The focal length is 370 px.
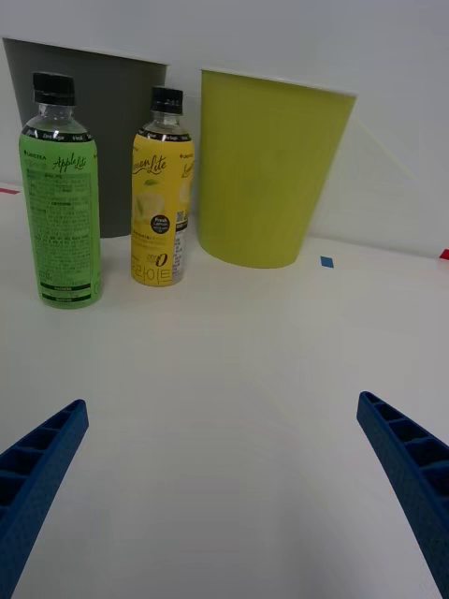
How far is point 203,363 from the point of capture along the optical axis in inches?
13.20

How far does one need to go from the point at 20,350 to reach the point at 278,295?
0.949 ft

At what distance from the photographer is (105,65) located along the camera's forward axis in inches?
16.15

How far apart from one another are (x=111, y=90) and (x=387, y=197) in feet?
1.481

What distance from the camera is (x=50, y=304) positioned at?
37.1 cm

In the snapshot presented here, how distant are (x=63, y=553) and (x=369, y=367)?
295 mm

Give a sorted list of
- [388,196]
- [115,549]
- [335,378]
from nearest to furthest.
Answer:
1. [115,549]
2. [335,378]
3. [388,196]

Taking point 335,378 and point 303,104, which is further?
point 303,104

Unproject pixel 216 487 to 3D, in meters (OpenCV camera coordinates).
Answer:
(-0.004, 0.122, 0.237)

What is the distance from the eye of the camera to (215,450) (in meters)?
0.260

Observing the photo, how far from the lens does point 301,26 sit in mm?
497

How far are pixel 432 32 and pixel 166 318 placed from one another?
515mm

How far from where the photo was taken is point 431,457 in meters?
0.113

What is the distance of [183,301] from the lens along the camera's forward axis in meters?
0.418

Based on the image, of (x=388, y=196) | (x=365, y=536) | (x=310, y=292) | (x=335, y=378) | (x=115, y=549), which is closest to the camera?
(x=115, y=549)

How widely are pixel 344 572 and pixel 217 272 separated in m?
0.351

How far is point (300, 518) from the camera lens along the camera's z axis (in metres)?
0.228

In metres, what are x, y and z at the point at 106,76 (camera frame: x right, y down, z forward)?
(-0.134, -0.257, 0.416)

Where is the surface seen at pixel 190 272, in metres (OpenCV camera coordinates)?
(-0.043, -0.036, 0.480)

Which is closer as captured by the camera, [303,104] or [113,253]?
[303,104]

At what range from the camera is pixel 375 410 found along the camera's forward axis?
0.132m

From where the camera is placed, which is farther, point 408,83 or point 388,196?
point 388,196

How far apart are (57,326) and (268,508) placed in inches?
9.75
